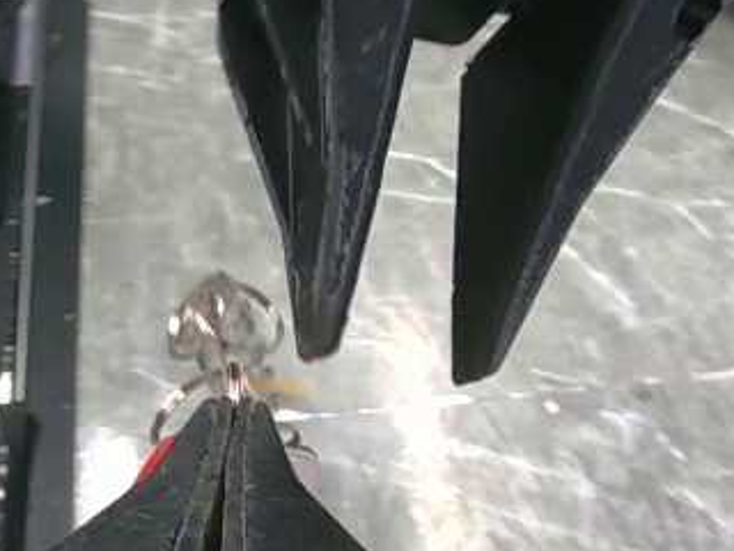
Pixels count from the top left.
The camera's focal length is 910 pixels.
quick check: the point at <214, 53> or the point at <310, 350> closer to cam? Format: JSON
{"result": "point at <310, 350>"}

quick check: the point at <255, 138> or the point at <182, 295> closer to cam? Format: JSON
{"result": "point at <255, 138>"}

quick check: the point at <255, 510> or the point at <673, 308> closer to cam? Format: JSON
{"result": "point at <255, 510>"}

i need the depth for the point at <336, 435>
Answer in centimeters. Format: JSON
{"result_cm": 47.5}

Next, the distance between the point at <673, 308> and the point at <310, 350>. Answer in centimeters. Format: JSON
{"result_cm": 38.4}

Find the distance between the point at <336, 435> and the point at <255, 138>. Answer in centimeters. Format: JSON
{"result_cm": 30.4}

